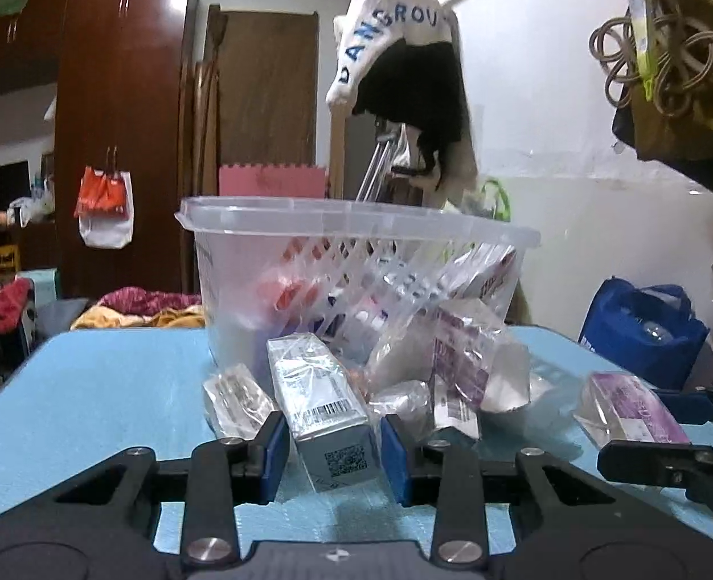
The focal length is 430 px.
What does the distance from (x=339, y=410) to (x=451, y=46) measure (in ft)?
5.121

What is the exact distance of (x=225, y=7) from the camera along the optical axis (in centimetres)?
241.5

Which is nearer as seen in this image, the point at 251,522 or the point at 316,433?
the point at 316,433

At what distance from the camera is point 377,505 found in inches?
7.40

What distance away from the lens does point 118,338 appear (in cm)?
35.1

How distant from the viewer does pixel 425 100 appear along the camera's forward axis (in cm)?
131.2

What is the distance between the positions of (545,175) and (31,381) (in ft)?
3.719

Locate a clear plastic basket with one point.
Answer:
(356, 265)

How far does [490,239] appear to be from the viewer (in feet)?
0.984

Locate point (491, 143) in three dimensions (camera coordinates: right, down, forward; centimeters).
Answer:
(42.7, -46.5, 124.0)

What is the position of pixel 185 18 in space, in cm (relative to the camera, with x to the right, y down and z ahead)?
(-94.4, -159.0, 193.1)

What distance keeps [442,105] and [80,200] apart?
1.918m

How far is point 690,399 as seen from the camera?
181 millimetres

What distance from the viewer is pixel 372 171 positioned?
200.4 centimetres

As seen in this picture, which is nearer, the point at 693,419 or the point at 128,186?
the point at 693,419

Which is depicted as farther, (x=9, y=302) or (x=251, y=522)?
(x=9, y=302)

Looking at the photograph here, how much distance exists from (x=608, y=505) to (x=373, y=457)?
0.277 feet

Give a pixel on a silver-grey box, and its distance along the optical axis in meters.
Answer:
(328, 411), 0.137 meters

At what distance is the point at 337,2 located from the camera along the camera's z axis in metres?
2.607
